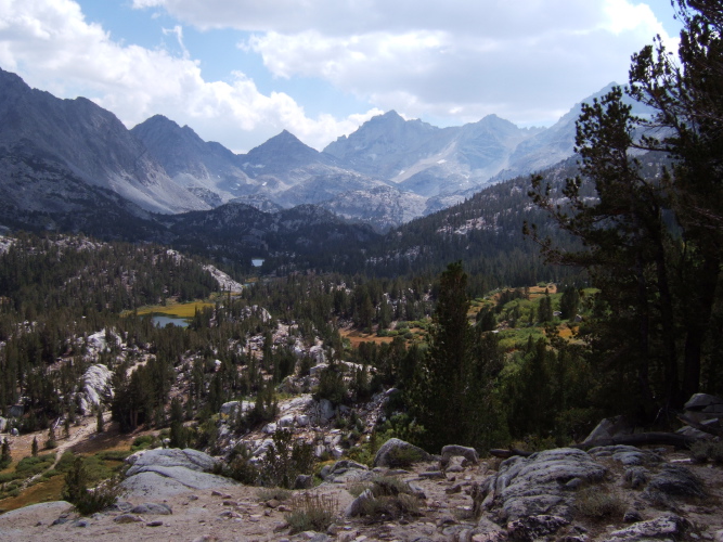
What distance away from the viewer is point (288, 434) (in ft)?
59.3

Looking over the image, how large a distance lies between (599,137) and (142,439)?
66.2 metres

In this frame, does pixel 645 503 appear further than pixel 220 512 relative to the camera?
No

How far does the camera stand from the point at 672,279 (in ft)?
57.6

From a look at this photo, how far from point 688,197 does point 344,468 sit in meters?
14.4

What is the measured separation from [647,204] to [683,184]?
1851 millimetres

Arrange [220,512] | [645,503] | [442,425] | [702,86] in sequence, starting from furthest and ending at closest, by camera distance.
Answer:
[442,425]
[702,86]
[220,512]
[645,503]

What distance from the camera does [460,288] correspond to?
74.3 ft

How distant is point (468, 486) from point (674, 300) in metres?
11.6

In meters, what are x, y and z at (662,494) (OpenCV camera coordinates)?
(5.51, 4.09, 8.39)

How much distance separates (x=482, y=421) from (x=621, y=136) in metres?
13.5

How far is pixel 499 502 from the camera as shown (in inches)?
374

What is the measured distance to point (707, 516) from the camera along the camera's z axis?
778 centimetres

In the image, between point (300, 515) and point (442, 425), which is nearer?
point (300, 515)

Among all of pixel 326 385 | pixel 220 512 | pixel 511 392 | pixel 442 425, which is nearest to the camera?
pixel 220 512

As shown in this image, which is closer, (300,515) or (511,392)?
(300,515)

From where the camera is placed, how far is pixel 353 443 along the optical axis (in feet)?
148

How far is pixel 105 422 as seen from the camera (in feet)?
243

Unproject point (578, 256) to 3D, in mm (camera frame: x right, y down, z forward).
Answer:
(8566, -574, 18180)

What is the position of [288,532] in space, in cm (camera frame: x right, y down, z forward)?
(-155, 559, 989)

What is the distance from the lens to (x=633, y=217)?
1704 centimetres

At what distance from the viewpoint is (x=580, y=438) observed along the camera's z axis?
20.3 m

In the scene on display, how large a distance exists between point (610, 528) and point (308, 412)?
170 feet
